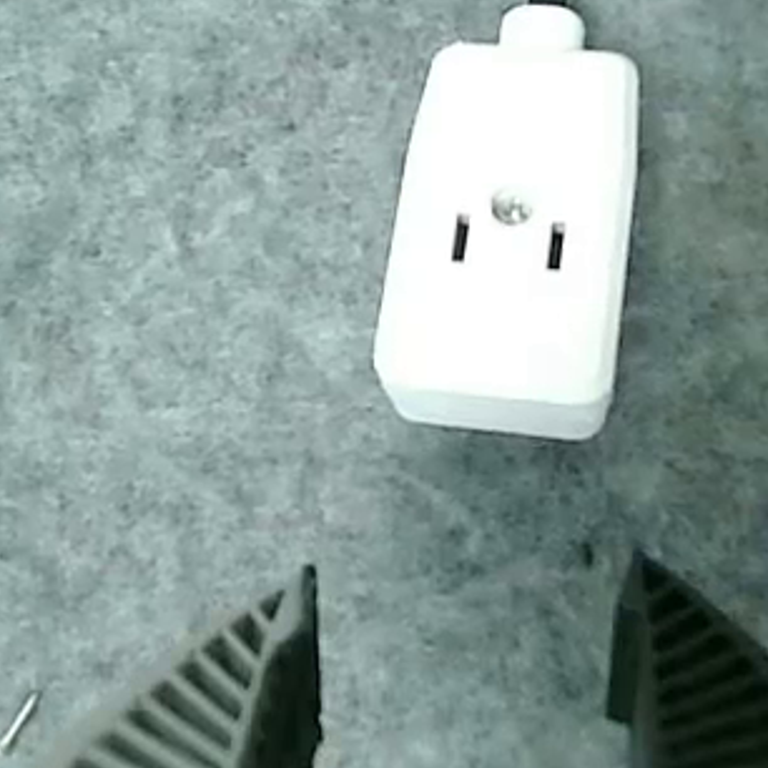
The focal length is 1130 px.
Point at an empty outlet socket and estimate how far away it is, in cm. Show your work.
Position in the image: (505, 242)
Edge pixels: (486, 431), (536, 2)
Span in the image = √((536 - 486)² + (431 - 2)²) = 432 px
Real span ≈ 5.8 cm
Distance = focal length · real span / span in the image = 1130 · 5.8 / 432 = 15.2 cm
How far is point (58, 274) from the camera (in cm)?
16.9
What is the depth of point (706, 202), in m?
0.159
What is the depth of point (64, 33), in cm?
17.5
